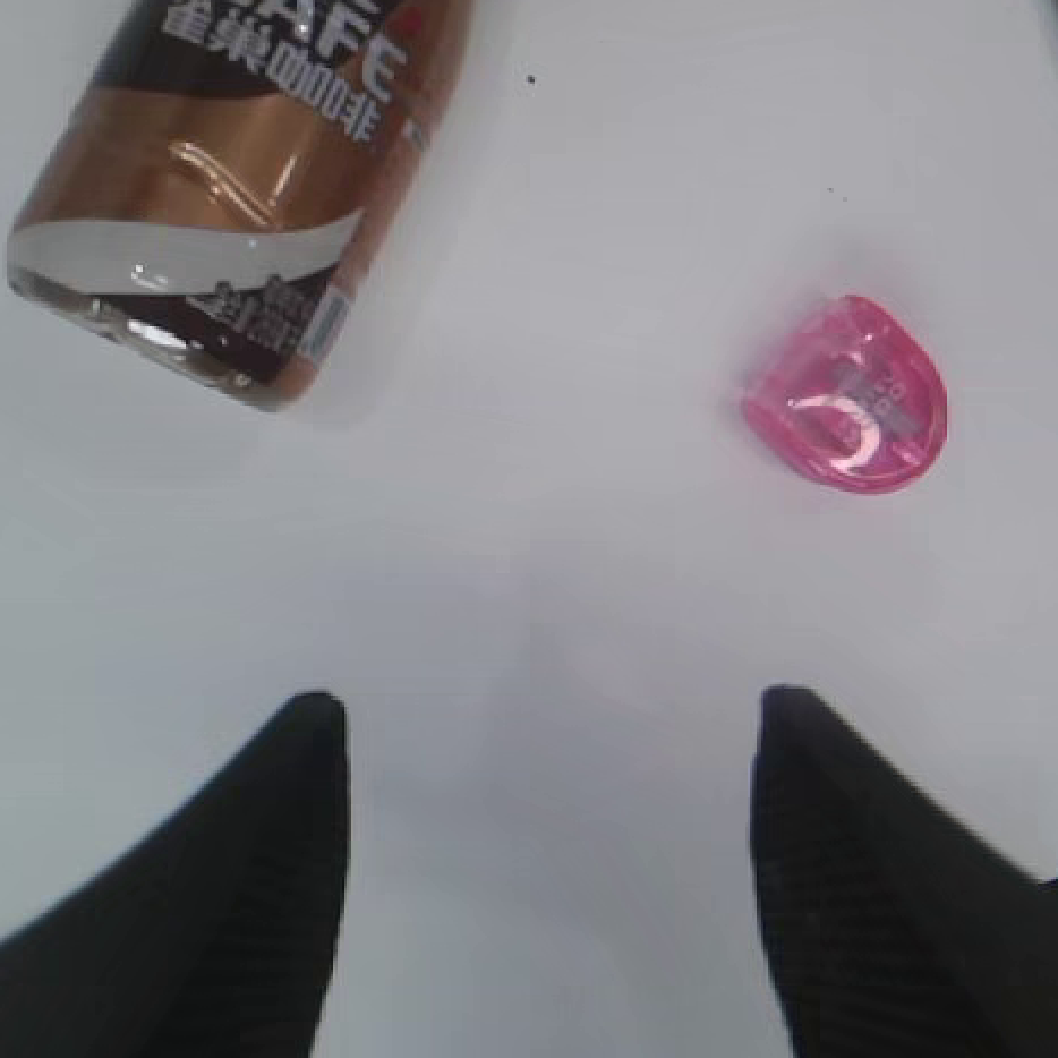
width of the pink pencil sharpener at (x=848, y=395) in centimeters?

3.8 centimetres

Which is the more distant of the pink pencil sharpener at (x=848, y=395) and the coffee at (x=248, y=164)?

the pink pencil sharpener

